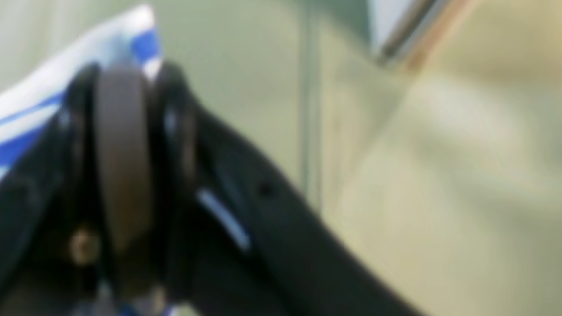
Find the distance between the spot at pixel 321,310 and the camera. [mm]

64 mm

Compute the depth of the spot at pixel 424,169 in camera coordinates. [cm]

30.7 cm

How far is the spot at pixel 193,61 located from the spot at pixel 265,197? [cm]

22.7 cm

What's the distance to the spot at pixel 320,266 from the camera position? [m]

0.071 m

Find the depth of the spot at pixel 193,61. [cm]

29.8 cm

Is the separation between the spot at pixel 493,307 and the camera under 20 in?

yep

